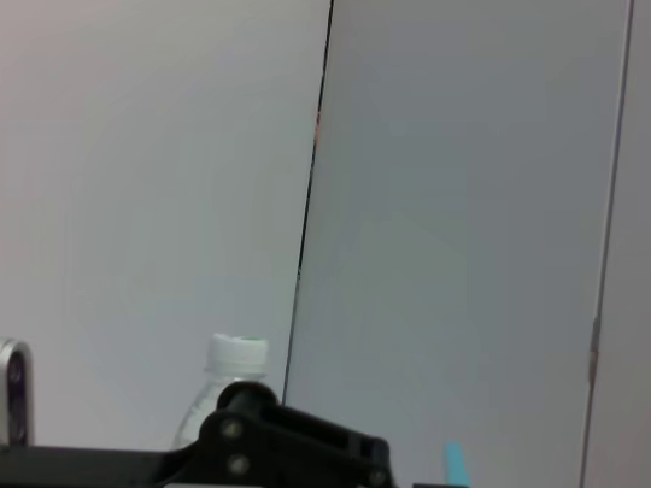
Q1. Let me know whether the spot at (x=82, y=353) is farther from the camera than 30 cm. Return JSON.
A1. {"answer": true}

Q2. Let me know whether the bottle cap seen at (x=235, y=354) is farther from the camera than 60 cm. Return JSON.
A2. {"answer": false}

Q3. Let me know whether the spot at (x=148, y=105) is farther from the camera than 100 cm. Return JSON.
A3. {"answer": false}

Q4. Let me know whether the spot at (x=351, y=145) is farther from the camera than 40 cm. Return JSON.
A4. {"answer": true}

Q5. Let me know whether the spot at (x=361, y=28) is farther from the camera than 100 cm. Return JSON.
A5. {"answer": false}

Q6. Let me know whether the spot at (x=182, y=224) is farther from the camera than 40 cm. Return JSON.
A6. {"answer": true}

